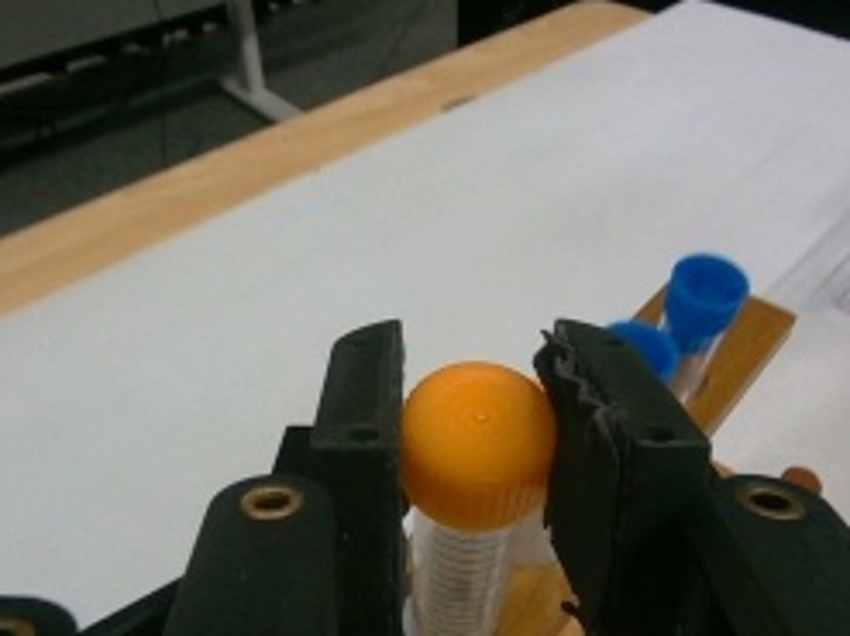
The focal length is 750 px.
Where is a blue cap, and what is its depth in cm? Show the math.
Position in the image: (707, 293)
Edge pixels: (674, 273), (725, 324)
Span in the image = √((725 - 674)² + (324 - 273)²) = 72 px
Actual span ≈ 1.5 cm
Depth = focal length · actual span / span in the image = 750 · 1.5 / 72 = 15.6 cm
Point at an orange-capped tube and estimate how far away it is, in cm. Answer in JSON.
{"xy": [480, 431], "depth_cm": 8.6}
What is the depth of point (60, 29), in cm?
156.4
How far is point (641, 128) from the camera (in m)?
0.464
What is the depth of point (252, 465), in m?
0.280
